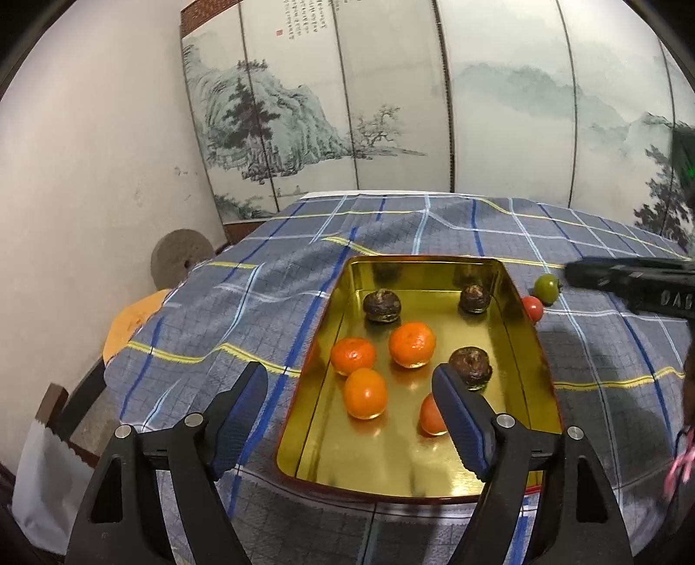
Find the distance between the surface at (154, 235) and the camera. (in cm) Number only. 122.6
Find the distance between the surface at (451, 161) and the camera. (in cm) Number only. 83.6
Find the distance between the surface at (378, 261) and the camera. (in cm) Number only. 29.2
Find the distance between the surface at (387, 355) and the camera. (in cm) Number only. 24.1
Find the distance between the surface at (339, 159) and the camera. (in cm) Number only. 115.8
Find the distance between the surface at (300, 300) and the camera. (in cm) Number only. 30.7
